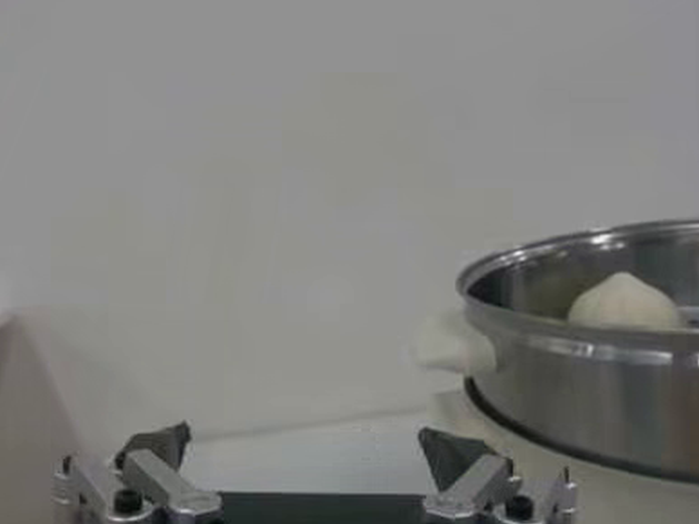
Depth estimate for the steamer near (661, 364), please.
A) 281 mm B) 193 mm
A
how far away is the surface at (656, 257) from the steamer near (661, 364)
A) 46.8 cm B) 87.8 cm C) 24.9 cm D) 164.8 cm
C
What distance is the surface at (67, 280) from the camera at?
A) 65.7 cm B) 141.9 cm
A
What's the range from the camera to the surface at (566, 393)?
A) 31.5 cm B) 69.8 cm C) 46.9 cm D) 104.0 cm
A
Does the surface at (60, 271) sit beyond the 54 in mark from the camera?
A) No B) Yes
A
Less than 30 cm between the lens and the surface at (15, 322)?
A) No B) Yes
A
